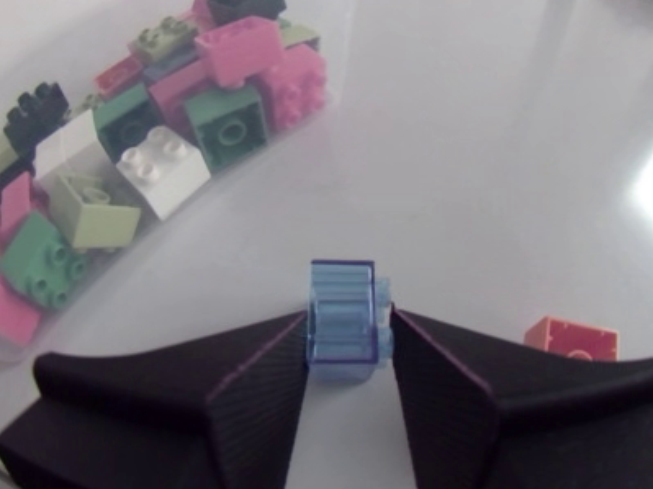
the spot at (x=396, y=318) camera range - 9.8 cm.
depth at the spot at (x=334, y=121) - 18.4 cm.
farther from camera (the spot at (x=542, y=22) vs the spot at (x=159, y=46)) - The spot at (x=542, y=22).
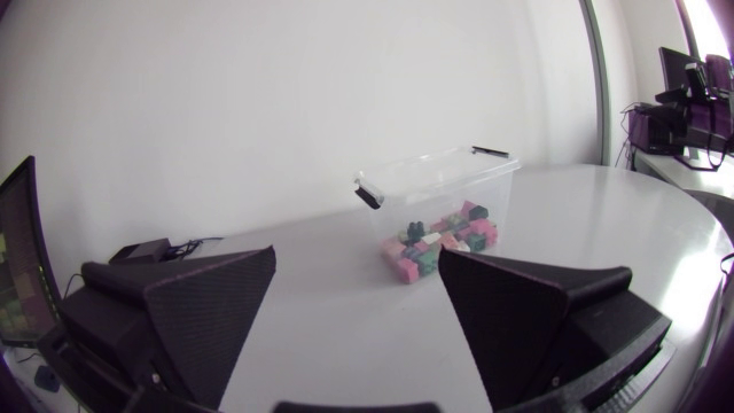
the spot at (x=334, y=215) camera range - 78.4 cm.
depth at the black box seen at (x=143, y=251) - 58.4 cm.
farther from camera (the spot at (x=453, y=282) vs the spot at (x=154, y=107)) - The spot at (x=154, y=107).
